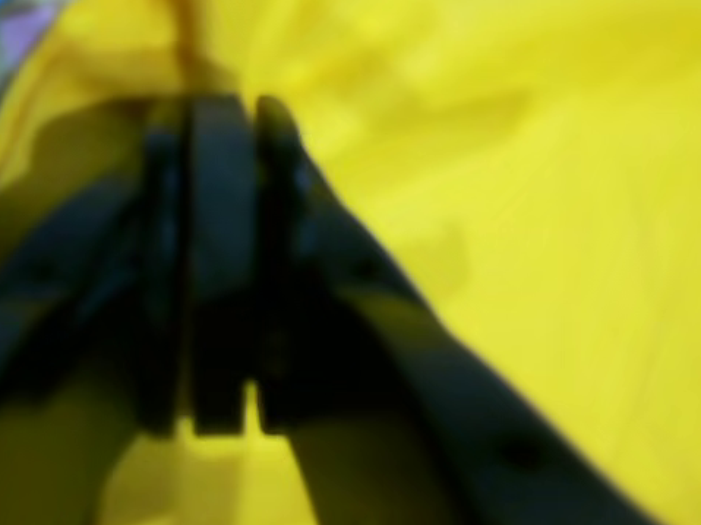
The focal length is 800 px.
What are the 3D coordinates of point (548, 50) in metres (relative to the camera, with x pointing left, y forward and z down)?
(-0.035, 0.150, -0.039)

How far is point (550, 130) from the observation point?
15.7cm

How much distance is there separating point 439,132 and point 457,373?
0.250ft

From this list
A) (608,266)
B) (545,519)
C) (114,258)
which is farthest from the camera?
(608,266)

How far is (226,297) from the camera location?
3.57 inches

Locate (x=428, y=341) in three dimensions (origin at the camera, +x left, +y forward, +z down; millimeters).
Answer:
(-7, 78, 7)

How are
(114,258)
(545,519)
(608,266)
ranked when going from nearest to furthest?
(545,519) → (114,258) → (608,266)

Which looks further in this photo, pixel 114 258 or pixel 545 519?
pixel 114 258

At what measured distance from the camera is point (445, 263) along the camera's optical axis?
0.490 ft

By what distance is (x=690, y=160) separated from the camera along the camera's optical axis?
177mm

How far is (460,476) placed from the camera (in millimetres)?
66

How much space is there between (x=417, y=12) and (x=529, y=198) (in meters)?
0.043

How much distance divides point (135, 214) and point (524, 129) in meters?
0.086

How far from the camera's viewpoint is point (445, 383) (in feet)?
0.242

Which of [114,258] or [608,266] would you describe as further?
[608,266]

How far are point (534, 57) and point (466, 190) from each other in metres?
0.027

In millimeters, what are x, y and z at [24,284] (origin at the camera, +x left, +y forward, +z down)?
(34, 80, 2)

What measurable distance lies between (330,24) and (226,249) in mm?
53

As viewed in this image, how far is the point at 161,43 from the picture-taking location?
0.359 feet

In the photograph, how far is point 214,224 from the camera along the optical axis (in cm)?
9.2

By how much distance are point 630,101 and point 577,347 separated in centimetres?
5.0

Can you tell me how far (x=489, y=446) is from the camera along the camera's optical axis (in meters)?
0.069
